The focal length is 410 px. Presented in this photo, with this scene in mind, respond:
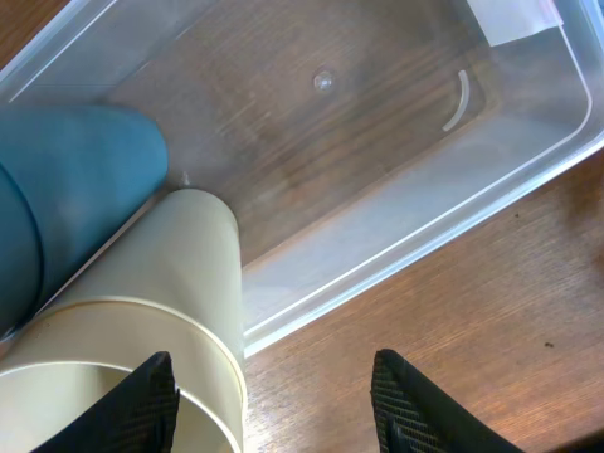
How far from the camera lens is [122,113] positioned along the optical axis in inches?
9.93

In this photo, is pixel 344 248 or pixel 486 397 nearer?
pixel 344 248

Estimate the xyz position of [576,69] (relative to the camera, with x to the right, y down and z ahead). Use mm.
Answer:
(122, -70, 188)

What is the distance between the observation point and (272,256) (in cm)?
31.4

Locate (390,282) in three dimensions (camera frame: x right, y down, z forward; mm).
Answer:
(68, 43, 321)

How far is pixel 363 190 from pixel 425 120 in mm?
63

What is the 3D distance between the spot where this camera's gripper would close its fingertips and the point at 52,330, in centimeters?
7.2

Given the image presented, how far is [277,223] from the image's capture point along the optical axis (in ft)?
1.003

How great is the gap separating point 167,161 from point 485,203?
0.208 m

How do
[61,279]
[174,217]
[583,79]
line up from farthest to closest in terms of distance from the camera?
[174,217] > [583,79] > [61,279]

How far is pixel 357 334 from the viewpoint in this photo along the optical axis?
33.7cm

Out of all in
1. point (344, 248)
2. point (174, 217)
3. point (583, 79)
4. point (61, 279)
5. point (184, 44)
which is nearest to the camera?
point (61, 279)

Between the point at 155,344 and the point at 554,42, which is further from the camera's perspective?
the point at 554,42

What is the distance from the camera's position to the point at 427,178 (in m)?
0.293

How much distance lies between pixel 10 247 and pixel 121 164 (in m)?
0.098

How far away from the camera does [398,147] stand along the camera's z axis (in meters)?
0.286

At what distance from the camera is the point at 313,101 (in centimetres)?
27.7

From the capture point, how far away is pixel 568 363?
0.340 meters

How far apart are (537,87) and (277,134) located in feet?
0.510

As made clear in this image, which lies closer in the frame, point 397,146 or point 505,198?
point 505,198

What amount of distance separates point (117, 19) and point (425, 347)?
1.030 feet

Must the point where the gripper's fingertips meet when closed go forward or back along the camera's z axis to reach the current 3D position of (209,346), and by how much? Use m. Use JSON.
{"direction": "forward", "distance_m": 0.040}

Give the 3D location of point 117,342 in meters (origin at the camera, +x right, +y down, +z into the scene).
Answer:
(-0.053, 0.034, 0.114)

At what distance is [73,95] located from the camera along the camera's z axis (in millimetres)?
243

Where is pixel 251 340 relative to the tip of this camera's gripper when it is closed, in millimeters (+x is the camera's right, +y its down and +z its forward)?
(-23, 31, 137)

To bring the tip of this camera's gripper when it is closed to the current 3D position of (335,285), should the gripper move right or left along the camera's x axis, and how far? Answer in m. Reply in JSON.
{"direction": "right", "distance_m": 0.024}

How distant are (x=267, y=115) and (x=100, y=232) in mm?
145
